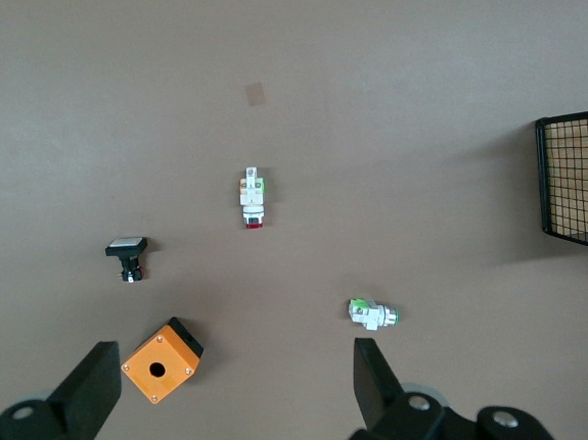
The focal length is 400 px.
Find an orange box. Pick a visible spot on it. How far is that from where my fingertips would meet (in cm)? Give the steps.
Where the fingertips would meet: pixel (239, 349), depth ≈ 16.4 cm
Orange box: pixel (164, 362), depth ≈ 52.7 cm
Ahead = object depth − fingertip depth = 52.7 − 16.4 = 36.3 cm
Right of the fingertips ≈ -12.3 cm
Down from the fingertips ≈ 15.6 cm
Distance = √(ahead² + right² + down²) = √(36.3² + (-12.3)² + 15.6²) = 41.4 cm
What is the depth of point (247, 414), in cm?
59.4
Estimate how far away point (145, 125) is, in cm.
55.7
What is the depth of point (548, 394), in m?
0.561
